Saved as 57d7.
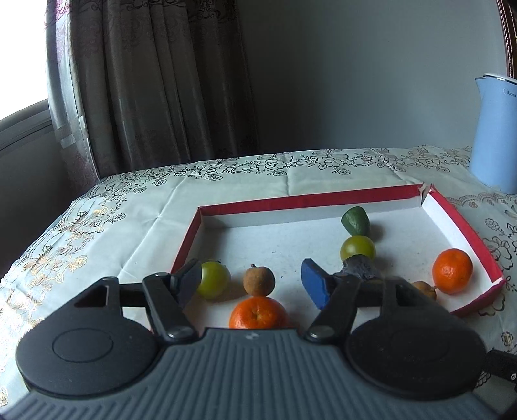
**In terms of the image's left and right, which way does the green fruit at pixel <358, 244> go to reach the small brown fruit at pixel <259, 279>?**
left

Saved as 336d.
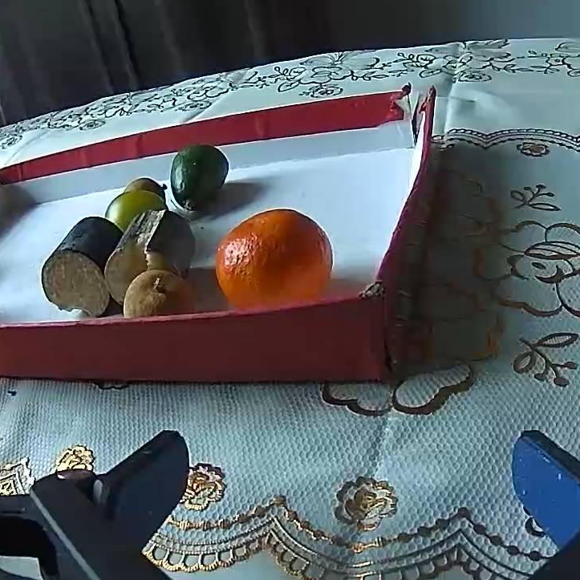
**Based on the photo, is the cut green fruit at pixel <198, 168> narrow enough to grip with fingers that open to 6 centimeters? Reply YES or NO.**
YES

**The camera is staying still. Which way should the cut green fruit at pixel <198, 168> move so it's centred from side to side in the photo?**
right

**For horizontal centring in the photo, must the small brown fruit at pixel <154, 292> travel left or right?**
right

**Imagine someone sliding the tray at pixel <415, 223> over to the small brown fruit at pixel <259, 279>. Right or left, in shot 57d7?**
left

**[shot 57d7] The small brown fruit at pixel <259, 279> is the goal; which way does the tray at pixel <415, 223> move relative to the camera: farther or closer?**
closer

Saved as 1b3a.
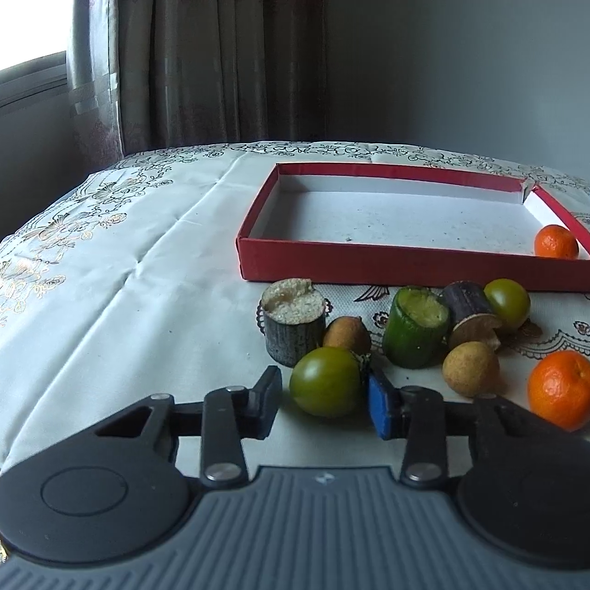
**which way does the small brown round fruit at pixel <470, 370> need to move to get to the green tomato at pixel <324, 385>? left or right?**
left

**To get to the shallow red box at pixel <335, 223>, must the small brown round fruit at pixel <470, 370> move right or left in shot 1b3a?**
left

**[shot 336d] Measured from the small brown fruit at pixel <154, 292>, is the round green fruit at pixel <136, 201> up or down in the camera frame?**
up

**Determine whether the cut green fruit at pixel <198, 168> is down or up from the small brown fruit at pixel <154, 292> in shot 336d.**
up

